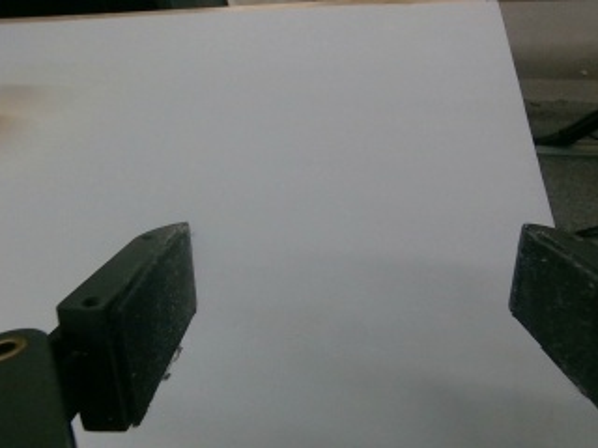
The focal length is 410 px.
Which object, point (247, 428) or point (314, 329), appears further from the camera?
point (314, 329)

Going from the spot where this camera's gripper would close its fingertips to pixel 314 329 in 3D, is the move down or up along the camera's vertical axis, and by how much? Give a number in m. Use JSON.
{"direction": "down", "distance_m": 0.031}

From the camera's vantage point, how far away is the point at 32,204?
8.75 inches

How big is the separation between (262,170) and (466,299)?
0.12 meters

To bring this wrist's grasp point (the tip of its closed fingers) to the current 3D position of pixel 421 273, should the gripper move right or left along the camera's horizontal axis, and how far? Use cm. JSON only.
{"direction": "right", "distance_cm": 3.2}

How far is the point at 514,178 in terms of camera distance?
18.2 cm

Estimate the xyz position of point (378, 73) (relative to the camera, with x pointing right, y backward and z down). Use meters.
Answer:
(0.054, -0.273, -0.102)

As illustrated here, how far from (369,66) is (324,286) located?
0.617ft

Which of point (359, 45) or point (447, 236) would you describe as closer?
point (447, 236)

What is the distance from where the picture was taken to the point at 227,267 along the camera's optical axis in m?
0.17

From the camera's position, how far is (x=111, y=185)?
0.730 feet

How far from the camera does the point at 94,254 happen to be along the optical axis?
0.18m

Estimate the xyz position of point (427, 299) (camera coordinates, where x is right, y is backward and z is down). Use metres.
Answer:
(0.047, -0.145, 0.027)

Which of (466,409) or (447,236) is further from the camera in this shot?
(447,236)

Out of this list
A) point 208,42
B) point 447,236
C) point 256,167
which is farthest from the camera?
point 208,42

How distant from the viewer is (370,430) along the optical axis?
0.12m

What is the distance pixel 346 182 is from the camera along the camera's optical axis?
0.20 meters

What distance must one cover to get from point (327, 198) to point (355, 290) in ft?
0.18

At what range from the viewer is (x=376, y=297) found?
0.15m

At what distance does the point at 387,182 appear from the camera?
0.19 metres

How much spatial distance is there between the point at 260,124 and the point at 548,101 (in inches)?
57.12

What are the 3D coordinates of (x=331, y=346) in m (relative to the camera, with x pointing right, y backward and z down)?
(0.011, -0.138, 0.042)

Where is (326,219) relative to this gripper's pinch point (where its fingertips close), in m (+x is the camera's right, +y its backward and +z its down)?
(-0.003, -0.070, -0.009)

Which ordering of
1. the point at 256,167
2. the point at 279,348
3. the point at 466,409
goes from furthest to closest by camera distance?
the point at 256,167
the point at 279,348
the point at 466,409

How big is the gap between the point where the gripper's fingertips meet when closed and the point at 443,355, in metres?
0.05

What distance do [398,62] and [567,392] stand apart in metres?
0.23

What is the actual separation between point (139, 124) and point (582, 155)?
1321mm
